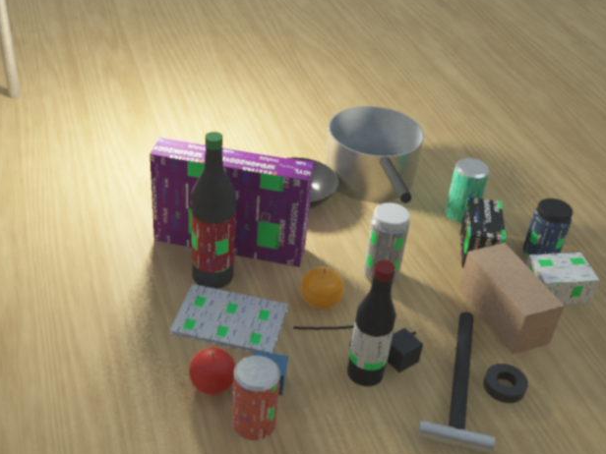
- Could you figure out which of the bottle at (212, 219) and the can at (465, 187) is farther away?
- The can.
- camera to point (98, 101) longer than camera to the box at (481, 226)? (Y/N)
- Y.
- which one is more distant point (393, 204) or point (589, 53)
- Point (589, 53).
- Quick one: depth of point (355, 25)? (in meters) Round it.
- 2.4 meters.
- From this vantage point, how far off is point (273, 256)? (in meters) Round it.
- 1.5 meters.
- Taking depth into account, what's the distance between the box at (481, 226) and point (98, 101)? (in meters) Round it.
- 1.0 meters.
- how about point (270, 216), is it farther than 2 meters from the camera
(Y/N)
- N.
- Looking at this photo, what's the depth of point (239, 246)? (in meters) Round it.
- 1.5 meters.
